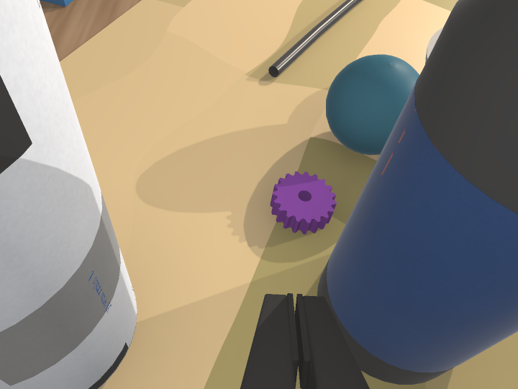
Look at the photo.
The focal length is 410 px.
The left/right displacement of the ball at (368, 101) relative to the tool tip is 3.3 centimeters right.
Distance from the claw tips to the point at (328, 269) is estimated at 3.7 centimeters.
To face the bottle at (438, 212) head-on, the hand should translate 2.5 centimeters right and 3.2 centimeters up.
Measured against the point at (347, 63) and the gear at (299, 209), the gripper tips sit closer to the gear at (299, 209).
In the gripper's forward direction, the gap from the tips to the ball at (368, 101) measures 8.2 centimeters.
